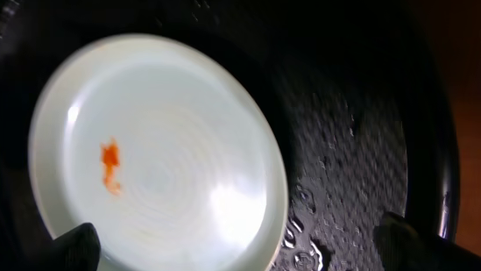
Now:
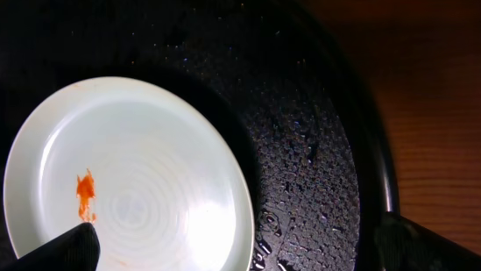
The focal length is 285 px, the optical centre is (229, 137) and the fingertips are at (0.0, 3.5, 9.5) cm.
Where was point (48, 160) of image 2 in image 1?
[73, 127]
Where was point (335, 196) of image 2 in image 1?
[380, 173]
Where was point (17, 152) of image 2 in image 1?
[41, 122]
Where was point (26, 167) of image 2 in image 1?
[52, 137]
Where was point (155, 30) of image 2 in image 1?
out of view
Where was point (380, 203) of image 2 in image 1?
[433, 183]
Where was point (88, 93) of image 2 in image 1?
[112, 54]
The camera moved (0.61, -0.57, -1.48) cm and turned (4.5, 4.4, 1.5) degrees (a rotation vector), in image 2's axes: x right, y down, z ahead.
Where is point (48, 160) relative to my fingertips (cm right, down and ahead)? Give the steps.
In image 1: (73, 127)
Lens distortion: small
With the camera's turn undone = (73, 127) rotated by (-4.5, -4.4, -1.5) degrees = (43, 154)
Shift in y = 154 - 160 = -6 px, too small to triangulate
Depth by eye ≈ 21.7 cm
Right of the camera = (x - centre x) * depth / focal length = (48 - 229) * 21.7 / 285 = -13.8 cm
Down from the camera = (y - centre y) * depth / focal length = (160 - 137) * 21.7 / 285 = 1.8 cm
From the fingertips = (right, down, depth) - fingertips = (-13.8, 1.8, 21.7) - (0.0, 3.5, 9.5) = (-13.8, -1.7, 12.2) cm
Between the fingers? no
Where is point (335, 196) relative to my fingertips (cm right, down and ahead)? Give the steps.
In image 1: (380, 173)
Lens distortion: small
With the camera's turn undone = (380, 173) rotated by (-4.5, -4.4, -1.5) degrees = (356, 191)
Shift in x = 356 - 335 = 21 px
Pixels from centre = 356 - 229 = 127 px
Depth = (focal length * move right - pixels from centre * move ahead) / shift = (285 * 0.61 - 127 * (-1.48)) / 21 = (173.85 - (-187.96)) / 21 = 361.81 / 21 = 17.2 cm
Right of the camera = (x - centre x) * depth / focal length = (335 - 229) * 17.2 / 285 = 6.4 cm
Down from the camera = (y - centre y) * depth / focal length = (196 - 137) * 17.2 / 285 = 3.6 cm
From the fingertips = (right, down, depth) - fingertips = (6.4, 3.6, 17.2) - (0.0, 3.5, 9.5) = (6.4, 0.1, 7.7) cm
Between the fingers? no
